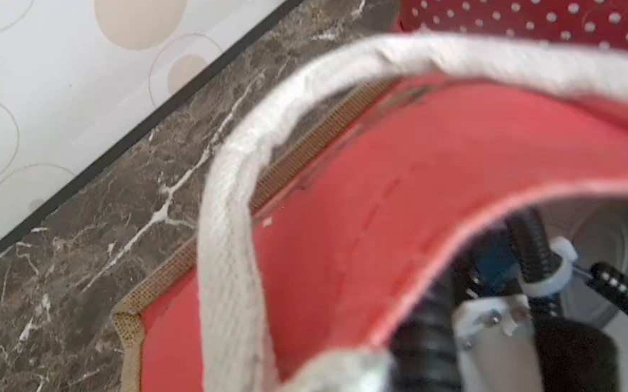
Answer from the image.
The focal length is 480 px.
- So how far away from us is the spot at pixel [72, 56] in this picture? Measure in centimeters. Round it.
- about 45 cm
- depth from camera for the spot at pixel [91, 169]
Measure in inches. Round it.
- about 21 in
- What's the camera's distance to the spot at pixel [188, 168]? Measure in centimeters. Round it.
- about 48 cm
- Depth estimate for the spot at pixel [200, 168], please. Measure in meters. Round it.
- about 0.48 m
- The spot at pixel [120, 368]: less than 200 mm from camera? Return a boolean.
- false
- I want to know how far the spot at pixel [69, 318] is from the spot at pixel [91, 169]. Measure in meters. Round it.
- about 0.17 m
